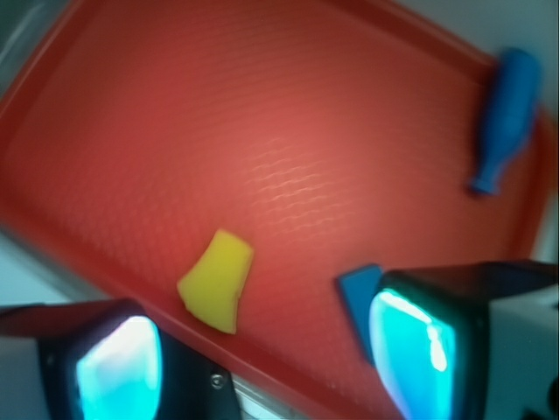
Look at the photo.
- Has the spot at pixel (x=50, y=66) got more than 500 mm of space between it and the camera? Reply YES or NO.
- NO
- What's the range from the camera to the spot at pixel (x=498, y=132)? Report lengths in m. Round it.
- 0.21 m
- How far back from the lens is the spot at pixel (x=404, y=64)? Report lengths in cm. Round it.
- 24 cm
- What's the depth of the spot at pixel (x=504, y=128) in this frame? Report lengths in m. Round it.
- 0.21 m
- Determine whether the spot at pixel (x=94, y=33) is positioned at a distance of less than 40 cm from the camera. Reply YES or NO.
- YES
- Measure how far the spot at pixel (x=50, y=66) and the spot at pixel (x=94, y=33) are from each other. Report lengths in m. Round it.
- 0.05 m
